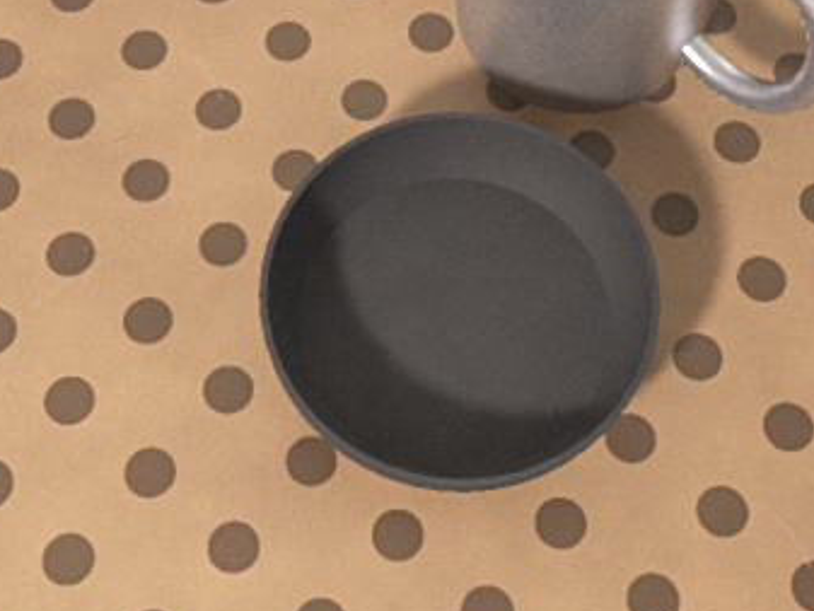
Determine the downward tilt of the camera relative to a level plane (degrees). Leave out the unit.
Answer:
70
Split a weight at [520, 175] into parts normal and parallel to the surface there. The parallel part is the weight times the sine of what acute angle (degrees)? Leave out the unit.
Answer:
64
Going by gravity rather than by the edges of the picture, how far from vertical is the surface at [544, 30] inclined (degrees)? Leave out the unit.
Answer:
3
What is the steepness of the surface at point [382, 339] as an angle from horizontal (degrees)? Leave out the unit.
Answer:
0
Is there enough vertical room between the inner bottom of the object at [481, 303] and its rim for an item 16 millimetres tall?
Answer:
Yes
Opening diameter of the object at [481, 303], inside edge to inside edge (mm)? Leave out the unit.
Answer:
107
